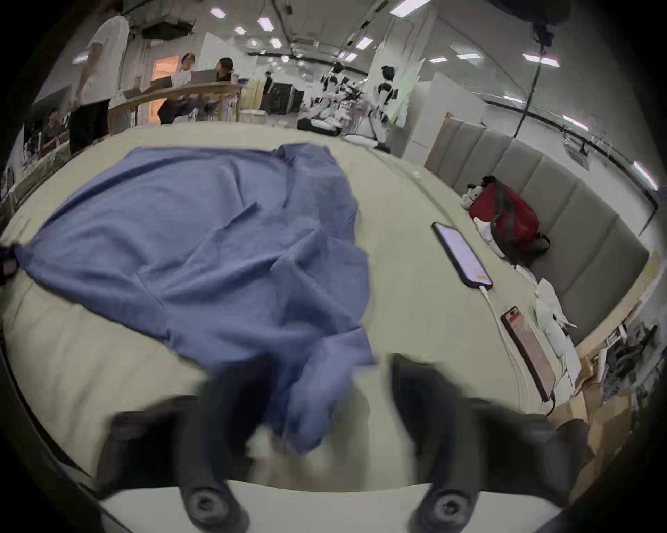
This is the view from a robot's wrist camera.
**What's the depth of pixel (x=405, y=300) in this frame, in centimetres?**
I'd estimate 19.8 cm.

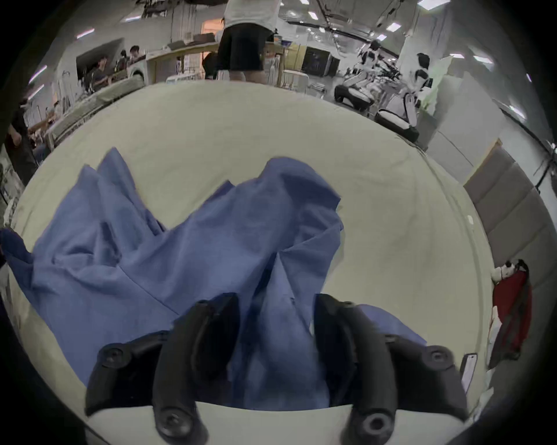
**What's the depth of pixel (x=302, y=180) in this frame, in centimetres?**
I'd estimate 16.7 cm.

